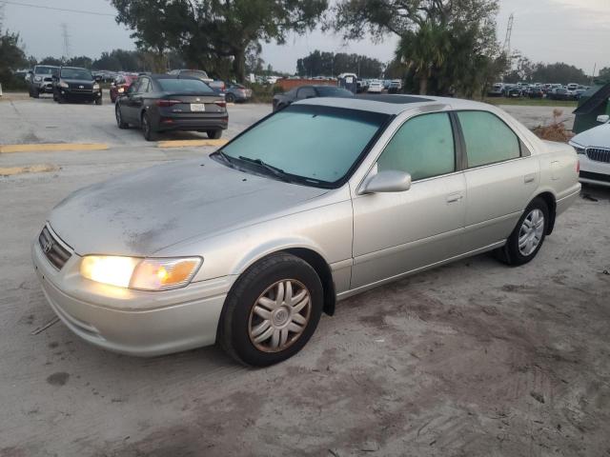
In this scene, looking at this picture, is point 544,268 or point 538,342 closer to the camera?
point 538,342

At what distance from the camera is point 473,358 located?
3.16 m

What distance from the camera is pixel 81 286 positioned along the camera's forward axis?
2.58m

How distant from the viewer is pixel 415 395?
2.77 metres

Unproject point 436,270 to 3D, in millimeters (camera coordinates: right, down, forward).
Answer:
(1170, 379, 4539)

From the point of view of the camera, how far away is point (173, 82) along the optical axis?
11602 millimetres

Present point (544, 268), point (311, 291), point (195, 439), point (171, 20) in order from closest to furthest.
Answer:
point (195, 439) → point (311, 291) → point (544, 268) → point (171, 20)

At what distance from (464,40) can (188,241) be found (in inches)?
983

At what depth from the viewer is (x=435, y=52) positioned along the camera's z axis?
23.4 metres

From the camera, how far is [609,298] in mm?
4117

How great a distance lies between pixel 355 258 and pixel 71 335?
6.09 ft

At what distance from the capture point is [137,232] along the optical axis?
268cm

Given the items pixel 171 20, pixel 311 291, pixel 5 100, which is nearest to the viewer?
pixel 311 291

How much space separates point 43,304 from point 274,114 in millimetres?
2286

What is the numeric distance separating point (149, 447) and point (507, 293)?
2.99 m

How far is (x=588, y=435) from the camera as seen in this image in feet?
8.20

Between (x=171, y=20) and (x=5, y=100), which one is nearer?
(x=5, y=100)

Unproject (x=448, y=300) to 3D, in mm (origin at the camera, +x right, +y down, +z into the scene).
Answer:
(1115, 559, 3951)

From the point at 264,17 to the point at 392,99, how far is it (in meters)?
36.0

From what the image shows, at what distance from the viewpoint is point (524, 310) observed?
12.6 ft

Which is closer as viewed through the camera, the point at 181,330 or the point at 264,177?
the point at 181,330

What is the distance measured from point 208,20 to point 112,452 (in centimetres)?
4042

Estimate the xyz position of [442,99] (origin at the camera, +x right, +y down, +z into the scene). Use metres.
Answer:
(1.13, -1.06, 4.16)
